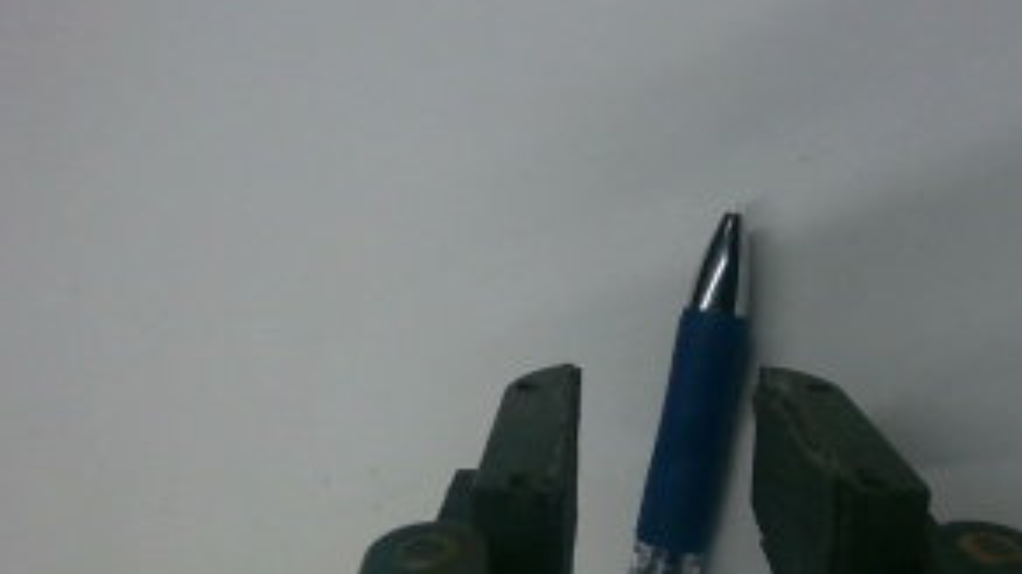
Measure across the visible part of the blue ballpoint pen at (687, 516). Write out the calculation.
True size ≈ 1.1 cm
Edge pixels: (643, 506), (712, 522)
Size in pixels = sqrt((712 - 643)^2 + (522 - 506)^2) = 71 px
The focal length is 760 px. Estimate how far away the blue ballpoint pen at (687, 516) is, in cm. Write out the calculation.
Distance = focal length * true size / size in pixels = 760 * 1.1 / 71 = 11.8 cm
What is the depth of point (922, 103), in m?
0.111
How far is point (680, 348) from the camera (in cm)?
12.0
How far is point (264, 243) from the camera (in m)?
0.181
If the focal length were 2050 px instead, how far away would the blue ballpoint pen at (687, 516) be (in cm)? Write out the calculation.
Distance = focal length * true size / size in pixels = 2050 * 1.1 / 71 = 31.8 cm
